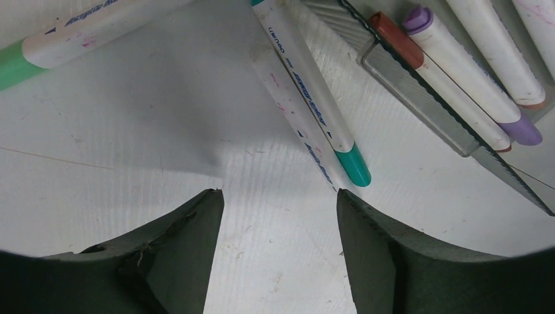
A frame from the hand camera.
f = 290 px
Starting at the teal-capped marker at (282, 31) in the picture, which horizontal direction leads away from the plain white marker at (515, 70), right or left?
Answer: left
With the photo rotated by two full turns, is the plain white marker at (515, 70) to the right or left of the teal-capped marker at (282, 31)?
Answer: right
